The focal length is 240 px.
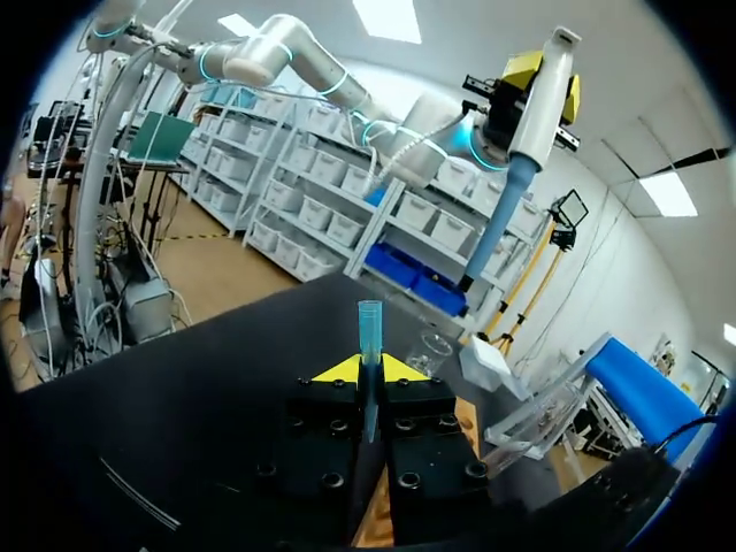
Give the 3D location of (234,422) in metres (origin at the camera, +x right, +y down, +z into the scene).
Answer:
(-0.140, 0.154, 0.178)

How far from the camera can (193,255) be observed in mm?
1637

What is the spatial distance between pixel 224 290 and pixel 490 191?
212.4cm

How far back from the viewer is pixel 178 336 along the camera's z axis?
22.5 cm

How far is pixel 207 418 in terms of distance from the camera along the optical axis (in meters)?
0.16

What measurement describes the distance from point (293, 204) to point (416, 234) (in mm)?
1244

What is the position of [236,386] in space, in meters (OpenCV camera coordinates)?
(-0.156, 0.134, 0.221)

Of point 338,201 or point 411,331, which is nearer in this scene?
point 411,331

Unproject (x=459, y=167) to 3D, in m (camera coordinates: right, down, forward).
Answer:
(0.694, -0.819, 1.744)

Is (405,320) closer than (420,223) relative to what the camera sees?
Yes

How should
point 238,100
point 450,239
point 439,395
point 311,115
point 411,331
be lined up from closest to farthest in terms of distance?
point 439,395
point 411,331
point 450,239
point 311,115
point 238,100

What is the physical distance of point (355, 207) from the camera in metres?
2.44

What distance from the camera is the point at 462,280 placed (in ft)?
0.44

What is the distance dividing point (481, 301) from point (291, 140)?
8.074 ft

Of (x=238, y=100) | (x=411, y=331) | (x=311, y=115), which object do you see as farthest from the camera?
(x=238, y=100)

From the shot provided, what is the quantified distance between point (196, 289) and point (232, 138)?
205.4cm

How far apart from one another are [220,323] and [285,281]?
1.91 m

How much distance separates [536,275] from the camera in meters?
2.03

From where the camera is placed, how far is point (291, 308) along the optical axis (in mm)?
435

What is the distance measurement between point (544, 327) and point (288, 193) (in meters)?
2.92

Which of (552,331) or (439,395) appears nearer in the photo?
(439,395)

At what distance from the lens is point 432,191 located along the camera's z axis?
2.14m

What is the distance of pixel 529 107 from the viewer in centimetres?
10.1
